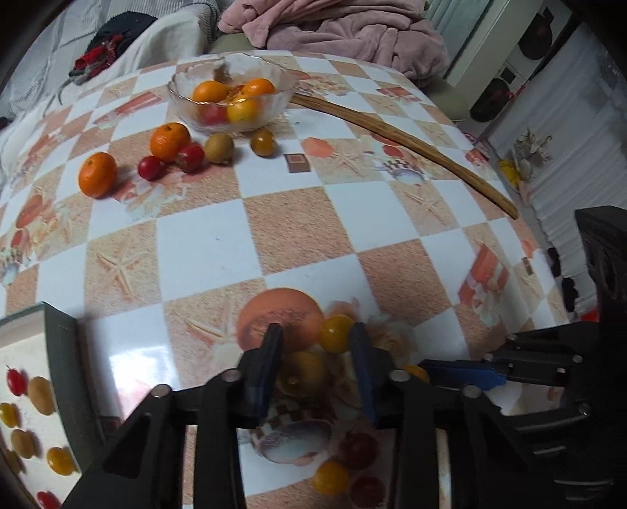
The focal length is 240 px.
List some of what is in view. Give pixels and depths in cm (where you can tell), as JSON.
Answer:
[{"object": "small yellow tomato", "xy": [335, 333], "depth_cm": 12.6}, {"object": "box", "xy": [28, 399]}, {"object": "pink blanket", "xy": [345, 31]}, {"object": "long wooden stick", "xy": [412, 144], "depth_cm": 24.2}, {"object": "kiwi", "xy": [219, 148], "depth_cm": 15.9}]

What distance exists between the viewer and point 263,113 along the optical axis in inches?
6.80

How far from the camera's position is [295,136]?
209 millimetres

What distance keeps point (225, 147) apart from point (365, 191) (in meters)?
0.12

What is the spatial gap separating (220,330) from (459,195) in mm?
278

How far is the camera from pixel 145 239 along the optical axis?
136 millimetres

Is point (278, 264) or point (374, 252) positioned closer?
point (278, 264)

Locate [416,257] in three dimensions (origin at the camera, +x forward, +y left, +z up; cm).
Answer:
(18.2, -8.0, 0.8)

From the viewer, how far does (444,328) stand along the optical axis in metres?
0.16

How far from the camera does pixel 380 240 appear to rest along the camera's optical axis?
179 millimetres

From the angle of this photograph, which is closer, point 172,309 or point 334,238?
point 172,309

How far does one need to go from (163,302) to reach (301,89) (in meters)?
0.30

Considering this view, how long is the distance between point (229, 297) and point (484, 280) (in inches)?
8.76

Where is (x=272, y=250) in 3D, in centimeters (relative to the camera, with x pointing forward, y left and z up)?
(15.5, 2.8, 1.1)

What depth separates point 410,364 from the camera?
0.14 m

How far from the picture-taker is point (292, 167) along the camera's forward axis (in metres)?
0.19

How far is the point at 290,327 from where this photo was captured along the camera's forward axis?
137 mm

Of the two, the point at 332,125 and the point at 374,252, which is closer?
the point at 374,252
